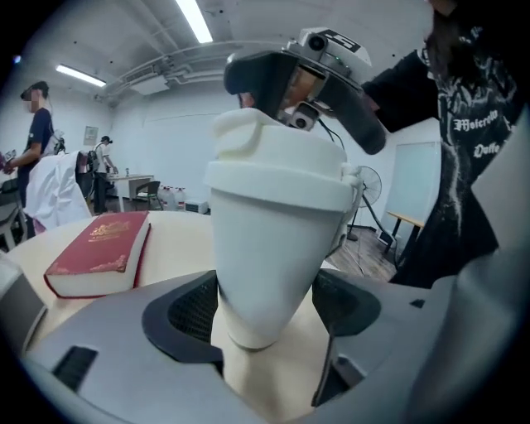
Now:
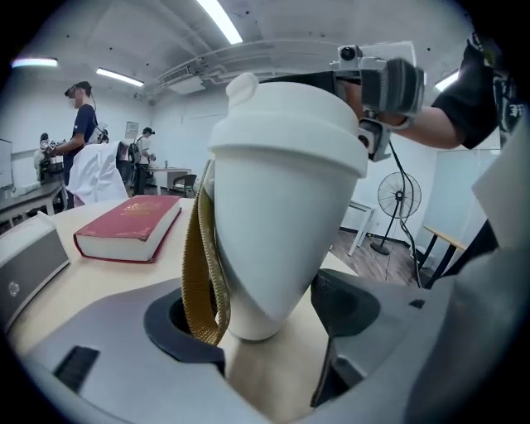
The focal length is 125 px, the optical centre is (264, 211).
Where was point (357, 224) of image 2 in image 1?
hidden
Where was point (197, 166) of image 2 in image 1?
[160, 173]
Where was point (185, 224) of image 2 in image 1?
[158, 241]
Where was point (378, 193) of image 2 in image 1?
hidden
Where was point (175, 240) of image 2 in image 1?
[151, 260]
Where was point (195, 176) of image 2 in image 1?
[158, 183]
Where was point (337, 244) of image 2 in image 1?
hidden
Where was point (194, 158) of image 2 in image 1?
[156, 164]
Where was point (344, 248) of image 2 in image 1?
hidden
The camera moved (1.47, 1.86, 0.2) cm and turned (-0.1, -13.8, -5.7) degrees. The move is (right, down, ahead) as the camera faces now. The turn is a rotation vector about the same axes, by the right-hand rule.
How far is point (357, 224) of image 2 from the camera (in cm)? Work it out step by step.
Same point in image 1: hidden, so can't triangulate
Depth by eye ≈ 260.8 cm
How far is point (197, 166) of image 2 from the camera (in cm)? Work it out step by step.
Same point in image 1: (160, 173)
Lens distortion: too large to triangulate
Depth by eye ≈ 299.5 cm
